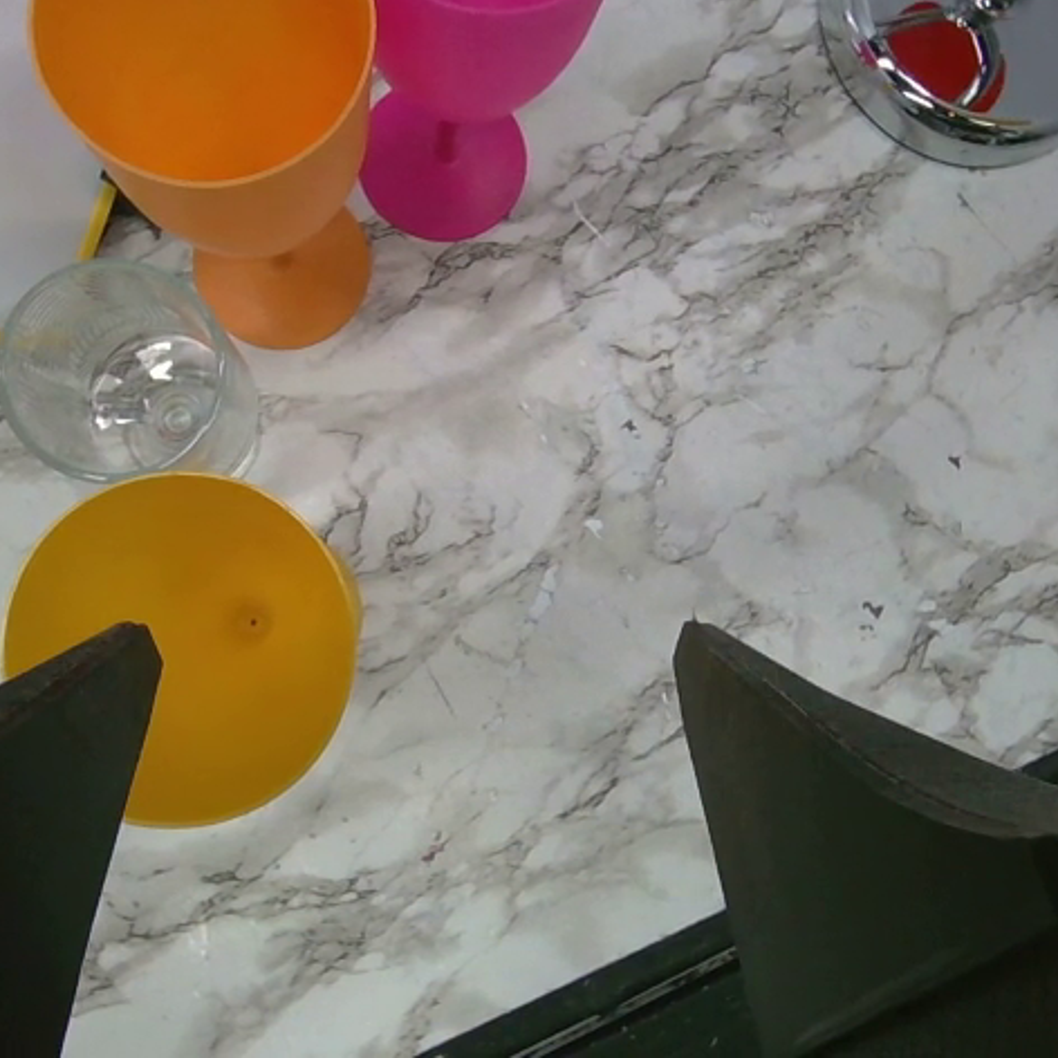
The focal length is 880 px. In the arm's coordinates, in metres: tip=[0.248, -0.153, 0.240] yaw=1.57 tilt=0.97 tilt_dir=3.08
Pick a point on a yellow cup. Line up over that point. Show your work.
Yellow cup: at (240, 592)
Spot straight below the gripper: (392, 627)
Offset right in the image ≈ -0.045 m
Offset up in the image ≈ 0.011 m
Image right, in the arm's axes = (cos(yaw), sin(yaw)) = (cos(1.57), sin(1.57)) = (0.001, 1.000)
Image up, in the arm's axes = (-sin(yaw), cos(yaw)) = (-1.000, 0.001)
Move = offset right * image right + offset up * image up = -0.045 * (0.001, 1.000) + 0.011 * (-1.000, 0.001) = (-0.011, -0.045) m
Target = tip + move = (0.248, -0.153) + (-0.011, -0.045) = (0.237, -0.198) m
Length of the move = sqrt((-0.011)^2 + (-0.045)^2) = 0.046 m
Lined up already (within 0.02 m)? 0.046 >= 0.02, so no
